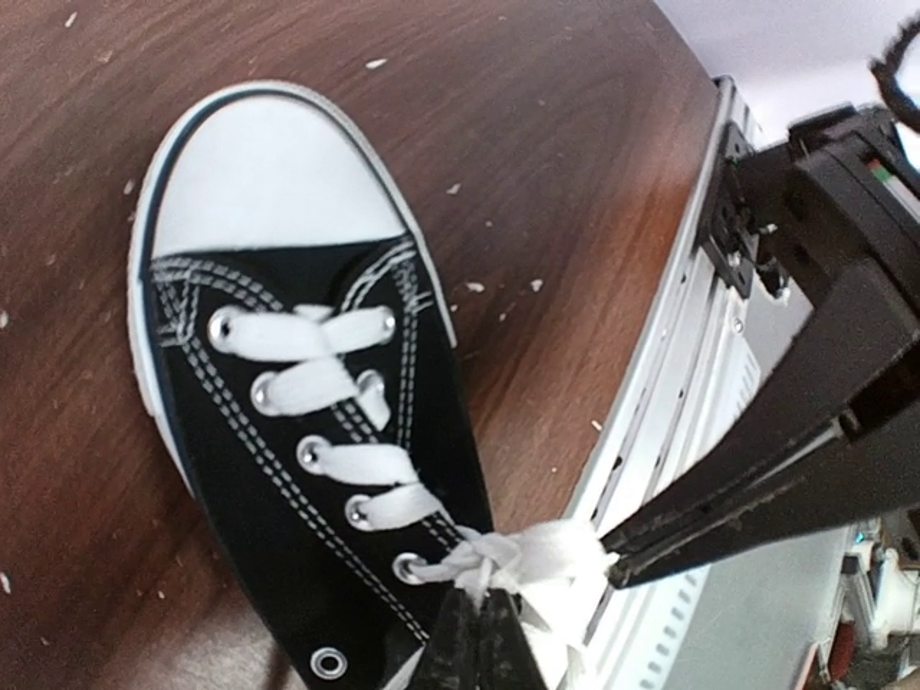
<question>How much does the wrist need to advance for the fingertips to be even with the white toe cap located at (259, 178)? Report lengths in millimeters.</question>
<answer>roughly 48 mm</answer>
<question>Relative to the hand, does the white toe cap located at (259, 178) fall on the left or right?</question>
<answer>left</answer>
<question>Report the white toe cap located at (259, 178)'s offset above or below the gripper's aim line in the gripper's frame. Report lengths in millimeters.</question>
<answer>up by 84 mm</answer>
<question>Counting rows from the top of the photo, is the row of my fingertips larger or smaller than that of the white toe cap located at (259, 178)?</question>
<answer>larger</answer>
